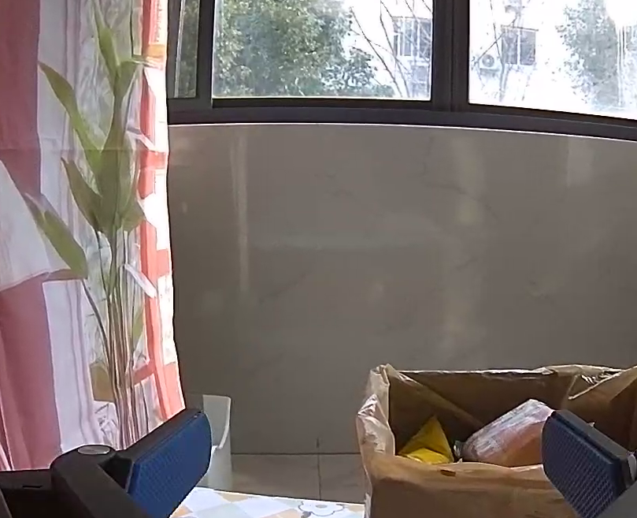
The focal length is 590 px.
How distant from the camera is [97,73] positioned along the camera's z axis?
66.2cm

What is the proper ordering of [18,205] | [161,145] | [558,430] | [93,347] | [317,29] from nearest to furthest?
[558,430], [18,205], [93,347], [161,145], [317,29]

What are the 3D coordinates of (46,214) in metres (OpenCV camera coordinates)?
(-0.286, -0.048, 0.574)

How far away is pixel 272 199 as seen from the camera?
1.603 m

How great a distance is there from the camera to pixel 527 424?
0.461 metres

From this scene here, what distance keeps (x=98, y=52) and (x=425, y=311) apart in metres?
1.232

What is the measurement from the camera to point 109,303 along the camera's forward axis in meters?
0.733

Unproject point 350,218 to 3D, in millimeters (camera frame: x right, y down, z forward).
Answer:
(87, -112, 1616)

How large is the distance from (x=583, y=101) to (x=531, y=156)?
1.117ft

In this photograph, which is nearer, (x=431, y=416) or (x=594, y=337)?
(x=431, y=416)

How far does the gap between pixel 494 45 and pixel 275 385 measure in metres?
1.219

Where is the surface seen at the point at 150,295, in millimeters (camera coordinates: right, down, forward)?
(-258, 54, 881)

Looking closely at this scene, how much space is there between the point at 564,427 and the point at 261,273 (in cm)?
153.4

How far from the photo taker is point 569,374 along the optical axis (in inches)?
21.37

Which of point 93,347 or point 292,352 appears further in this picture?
point 292,352

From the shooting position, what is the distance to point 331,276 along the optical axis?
1.644 metres

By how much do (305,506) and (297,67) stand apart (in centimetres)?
131.6

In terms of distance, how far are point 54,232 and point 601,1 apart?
5.887ft

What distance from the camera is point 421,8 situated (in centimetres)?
165.1

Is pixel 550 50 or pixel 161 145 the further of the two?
pixel 550 50

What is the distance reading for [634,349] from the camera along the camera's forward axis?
1.706 meters

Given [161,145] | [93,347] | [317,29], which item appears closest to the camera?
[93,347]

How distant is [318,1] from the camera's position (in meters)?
1.637
